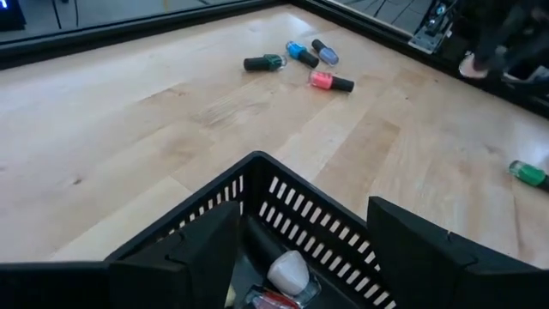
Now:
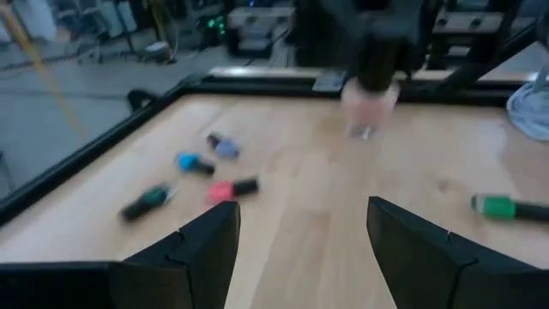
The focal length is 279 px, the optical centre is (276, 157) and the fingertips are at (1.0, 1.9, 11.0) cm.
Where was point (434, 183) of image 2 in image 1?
[485, 145]
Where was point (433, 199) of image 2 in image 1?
[482, 154]
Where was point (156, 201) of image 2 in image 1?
[273, 66]
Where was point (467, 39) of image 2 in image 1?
out of view
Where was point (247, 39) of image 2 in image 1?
out of view
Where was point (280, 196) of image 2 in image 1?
[365, 103]
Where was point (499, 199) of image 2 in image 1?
[534, 170]
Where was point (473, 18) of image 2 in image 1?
out of view
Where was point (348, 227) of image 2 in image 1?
[412, 142]
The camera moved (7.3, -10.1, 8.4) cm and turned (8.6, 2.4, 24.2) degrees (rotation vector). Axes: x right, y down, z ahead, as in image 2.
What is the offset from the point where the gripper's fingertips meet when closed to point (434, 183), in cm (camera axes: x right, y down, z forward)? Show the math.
Same point in image 1: (485, 145)
Lens distortion: small
Without the rotation = (485, 145) rotated by (-8.6, -2.4, -24.2) degrees = (451, 107)
Disparity in y = 107 - 183 = -76 px
Pixels from centre = 107 - 157 = -50 px
Depth = (focal length · move down - pixels from centre · move ahead) / disparity = (279 · (-10.1) - (-50) · 8.4) / (-76) = (-2817.9 - (-420)) / (-76) = -2397.9 / (-76) = 31.6 cm
Right of the camera ≈ 18.1 cm
Down from the camera ≈ 3.0 cm
Offset = (right, down, depth) - fingertips = (18.1, 3.0, 31.6) - (1.0, 1.9, 11.0) = (17.1, 1.1, 20.6) cm
Between the fingers? no
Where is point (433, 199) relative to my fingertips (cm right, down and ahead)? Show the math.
Same point in image 1: (482, 154)
Lens distortion: small
Without the rotation = (482, 154) rotated by (-8.6, -2.4, -24.2) degrees = (452, 115)
Disparity in y = 115 - 199 = -84 px
Pixels from centre = 115 - 157 = -42 px
Depth = (focal length · move down - pixels from centre · move ahead) / disparity = (279 · (-10.1) - (-42) · 8.4) / (-84) = (-2817.9 - (-352.8)) / (-84) = -2465.1 / (-84) = 29.3 cm
Right of the camera ≈ 16.6 cm
Down from the camera ≈ 4.5 cm
Offset = (right, down, depth) - fingertips = (16.6, 4.5, 29.3) - (1.0, 1.9, 11.0) = (15.6, 2.6, 18.3) cm
Between the fingers? no
